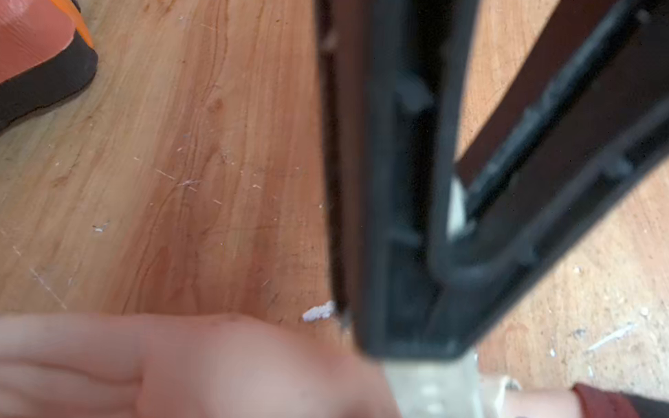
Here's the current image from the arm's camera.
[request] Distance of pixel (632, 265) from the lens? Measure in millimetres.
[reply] 178 millimeters
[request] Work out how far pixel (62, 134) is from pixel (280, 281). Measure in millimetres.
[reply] 162 millimeters
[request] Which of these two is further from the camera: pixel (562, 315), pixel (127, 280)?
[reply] pixel (127, 280)
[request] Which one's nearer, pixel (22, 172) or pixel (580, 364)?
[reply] pixel (580, 364)
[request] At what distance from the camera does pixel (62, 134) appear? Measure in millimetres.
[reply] 299 millimeters
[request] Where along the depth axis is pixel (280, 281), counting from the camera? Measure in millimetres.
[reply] 220 millimeters
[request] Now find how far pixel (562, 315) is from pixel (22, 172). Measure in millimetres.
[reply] 283 millimeters
